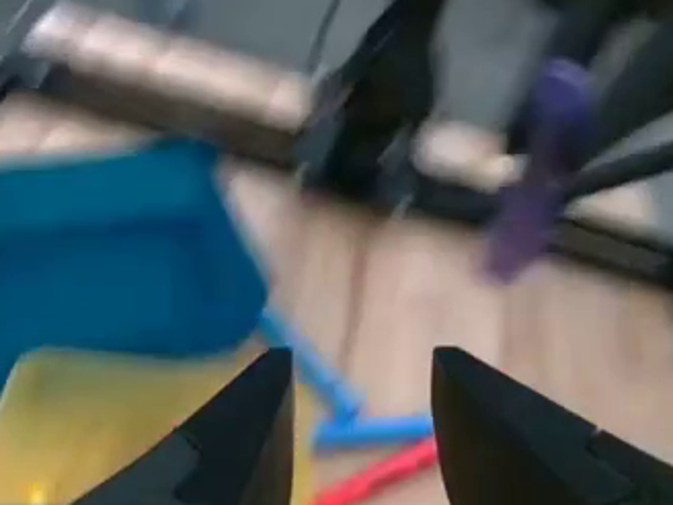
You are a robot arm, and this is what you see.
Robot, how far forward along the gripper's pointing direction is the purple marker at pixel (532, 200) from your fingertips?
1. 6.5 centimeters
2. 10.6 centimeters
1
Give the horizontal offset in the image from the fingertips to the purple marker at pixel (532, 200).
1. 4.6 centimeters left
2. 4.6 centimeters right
2
